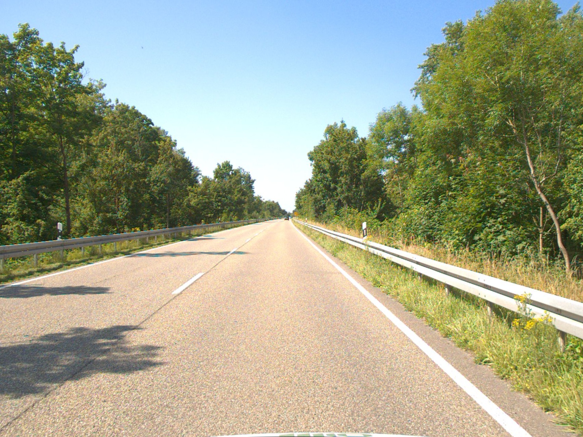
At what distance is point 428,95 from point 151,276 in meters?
11.1

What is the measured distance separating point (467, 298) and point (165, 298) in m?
5.48

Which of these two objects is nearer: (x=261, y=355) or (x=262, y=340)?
(x=261, y=355)

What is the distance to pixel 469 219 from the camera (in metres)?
16.5

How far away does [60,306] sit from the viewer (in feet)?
33.0

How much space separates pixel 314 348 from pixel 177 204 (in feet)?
206

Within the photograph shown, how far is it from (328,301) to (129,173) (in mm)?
33695

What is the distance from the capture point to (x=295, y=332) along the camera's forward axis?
7852mm

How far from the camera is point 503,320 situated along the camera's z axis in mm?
7608

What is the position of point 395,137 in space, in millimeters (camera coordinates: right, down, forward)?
(6066, -4498, 34195)

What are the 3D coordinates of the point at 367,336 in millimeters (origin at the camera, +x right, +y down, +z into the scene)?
(980, 1459, 7640)

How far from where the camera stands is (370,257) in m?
16.3

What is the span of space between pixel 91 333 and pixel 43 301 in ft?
11.0

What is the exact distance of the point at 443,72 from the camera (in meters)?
17.5

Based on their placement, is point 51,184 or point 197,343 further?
point 51,184

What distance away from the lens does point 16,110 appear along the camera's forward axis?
1358 inches

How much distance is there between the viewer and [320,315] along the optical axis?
30.3 feet

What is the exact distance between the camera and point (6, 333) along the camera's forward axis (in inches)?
304

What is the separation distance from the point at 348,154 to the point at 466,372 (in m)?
49.6

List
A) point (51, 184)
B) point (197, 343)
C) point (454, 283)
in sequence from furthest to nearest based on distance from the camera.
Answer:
point (51, 184)
point (454, 283)
point (197, 343)

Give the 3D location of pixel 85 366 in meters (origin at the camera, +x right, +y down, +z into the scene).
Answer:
(-2.10, 1.44, 6.00)

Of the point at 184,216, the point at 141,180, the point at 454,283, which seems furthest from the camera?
the point at 184,216

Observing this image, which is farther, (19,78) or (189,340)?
(19,78)
